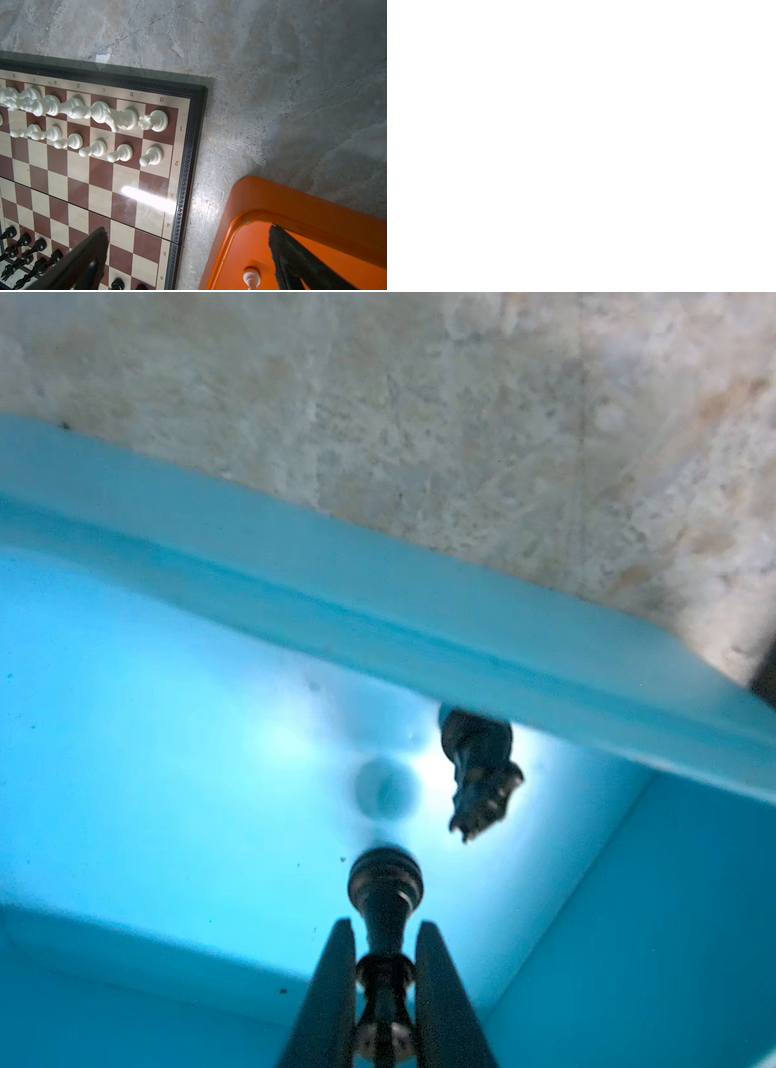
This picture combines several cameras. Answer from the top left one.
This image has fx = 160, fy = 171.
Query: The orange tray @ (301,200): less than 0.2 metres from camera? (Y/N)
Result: Y
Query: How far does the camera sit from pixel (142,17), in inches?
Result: 5.9 inches
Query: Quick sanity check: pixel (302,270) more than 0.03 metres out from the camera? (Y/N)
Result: Y
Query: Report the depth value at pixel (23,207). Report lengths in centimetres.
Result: 21.6 centimetres
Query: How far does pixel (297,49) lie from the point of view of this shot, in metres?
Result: 0.127 metres
